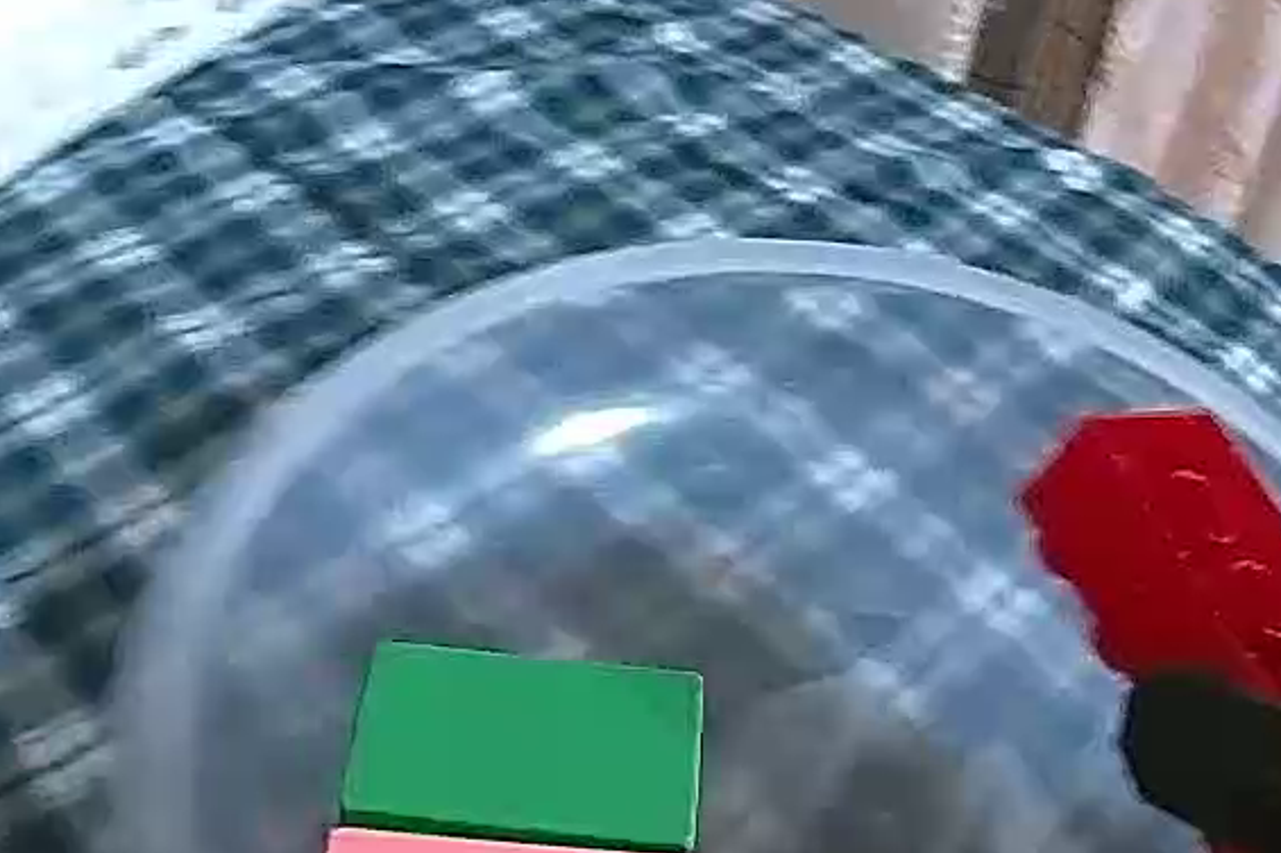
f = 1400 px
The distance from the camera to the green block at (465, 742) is 123 mm.
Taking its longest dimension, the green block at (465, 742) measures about 30 mm.
